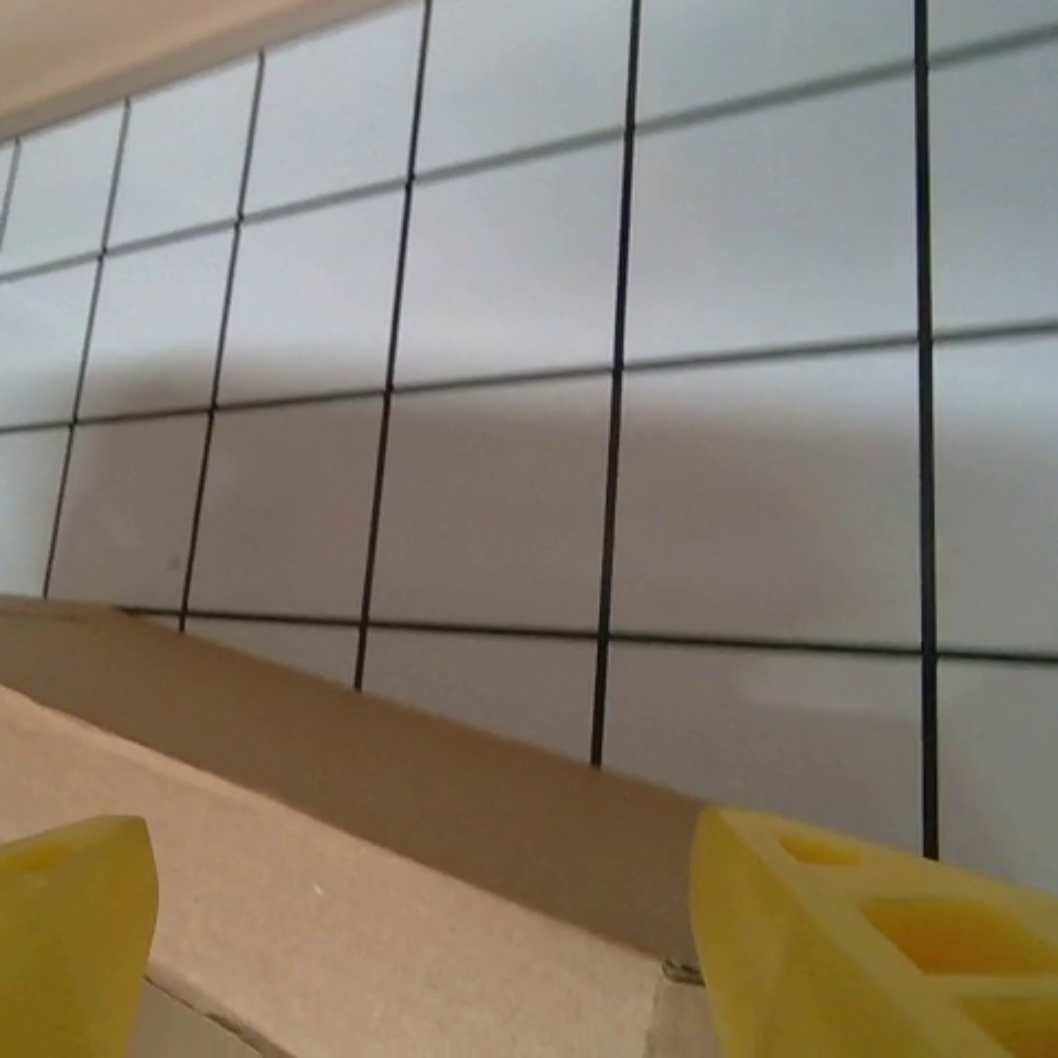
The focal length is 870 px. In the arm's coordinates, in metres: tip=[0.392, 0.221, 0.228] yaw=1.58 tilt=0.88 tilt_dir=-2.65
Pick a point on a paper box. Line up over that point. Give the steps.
Paper box: pixel (360, 772)
Going straight down, the gripper lands at: (755, 811)
Offset right in the image: about -0.070 m
Offset up in the image: about 0.013 m
Image right, in the arm's axes = (cos(yaw), sin(yaw)) = (cos(1.58), sin(1.58)) = (-0.009, 1.000)
Image up, in the arm's axes = (-sin(yaw), cos(yaw)) = (-1.000, -0.009)
Move = offset right * image right + offset up * image up = -0.070 * (-0.009, 1.000) + 0.013 * (-1.000, -0.009) = (-0.012, -0.070) m
Goal = tip + move = (0.392, 0.221) + (-0.012, -0.070) = (0.380, 0.151) m
Distance to move = sqrt((-0.012)^2 + (-0.070)^2) = 0.071 m
Already lined up (within 0.02 m)? 0.071 >= 0.02, so no
